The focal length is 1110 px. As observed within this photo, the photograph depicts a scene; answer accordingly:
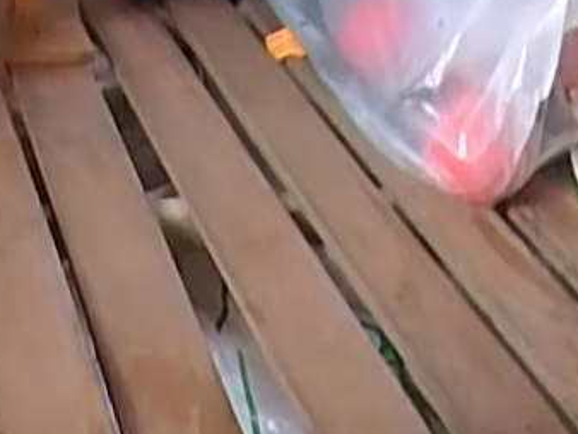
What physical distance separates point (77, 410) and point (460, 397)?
20.3cm

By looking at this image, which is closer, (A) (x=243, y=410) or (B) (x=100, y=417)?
(B) (x=100, y=417)

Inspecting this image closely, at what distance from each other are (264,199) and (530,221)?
0.20m

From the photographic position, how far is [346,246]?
28.49 inches

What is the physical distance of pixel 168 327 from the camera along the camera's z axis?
0.59 metres

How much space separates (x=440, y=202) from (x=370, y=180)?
52 mm

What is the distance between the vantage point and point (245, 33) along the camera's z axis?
0.97 meters

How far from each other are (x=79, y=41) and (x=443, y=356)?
0.37 metres

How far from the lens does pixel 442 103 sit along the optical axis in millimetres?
747

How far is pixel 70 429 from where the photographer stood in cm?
51.1

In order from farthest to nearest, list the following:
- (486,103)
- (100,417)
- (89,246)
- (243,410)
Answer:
1. (243,410)
2. (486,103)
3. (89,246)
4. (100,417)

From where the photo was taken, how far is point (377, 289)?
674 mm

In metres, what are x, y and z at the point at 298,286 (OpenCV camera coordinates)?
(0.005, 0.039, 0.634)

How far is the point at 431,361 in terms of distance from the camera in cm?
61.3

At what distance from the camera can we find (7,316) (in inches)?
21.87

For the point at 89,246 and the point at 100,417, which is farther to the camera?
the point at 89,246

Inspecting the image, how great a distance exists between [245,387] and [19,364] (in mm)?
322

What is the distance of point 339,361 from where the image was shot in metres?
0.59

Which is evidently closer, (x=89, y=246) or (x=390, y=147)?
(x=89, y=246)

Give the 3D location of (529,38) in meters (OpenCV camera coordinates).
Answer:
(0.153, -0.115, 0.724)

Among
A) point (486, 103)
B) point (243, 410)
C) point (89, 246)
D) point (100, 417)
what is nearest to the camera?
point (100, 417)

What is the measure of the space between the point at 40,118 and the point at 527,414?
35.9cm

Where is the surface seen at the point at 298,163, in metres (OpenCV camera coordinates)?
(0.006, -0.039, 0.795)
